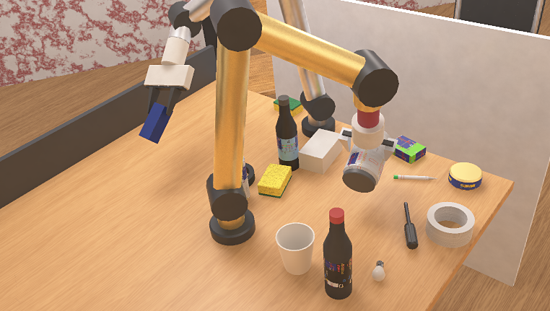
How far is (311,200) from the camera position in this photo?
1394 mm

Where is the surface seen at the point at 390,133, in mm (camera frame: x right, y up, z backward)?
(453, 88, -2040)

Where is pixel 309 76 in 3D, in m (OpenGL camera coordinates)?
(0.099, 0.228, -1.502)

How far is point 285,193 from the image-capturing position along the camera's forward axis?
1427 mm

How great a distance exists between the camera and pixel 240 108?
109.5 cm

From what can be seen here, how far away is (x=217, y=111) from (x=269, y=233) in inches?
14.61

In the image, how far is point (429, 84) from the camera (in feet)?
5.939

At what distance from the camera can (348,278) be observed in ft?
3.590

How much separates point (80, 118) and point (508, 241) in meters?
1.574

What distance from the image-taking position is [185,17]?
1.448 m

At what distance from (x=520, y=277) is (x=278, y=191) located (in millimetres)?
1248

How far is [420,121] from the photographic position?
1916 mm

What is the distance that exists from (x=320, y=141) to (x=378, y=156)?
272 mm

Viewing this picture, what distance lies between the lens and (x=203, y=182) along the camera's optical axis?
1.498m

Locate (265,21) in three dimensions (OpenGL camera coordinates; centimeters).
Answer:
(-1.7, 25.9, -99.8)

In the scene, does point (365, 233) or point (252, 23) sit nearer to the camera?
point (252, 23)

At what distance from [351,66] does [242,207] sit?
42.7cm

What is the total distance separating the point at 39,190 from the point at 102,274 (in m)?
0.444

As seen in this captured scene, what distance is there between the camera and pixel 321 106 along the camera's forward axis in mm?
1556
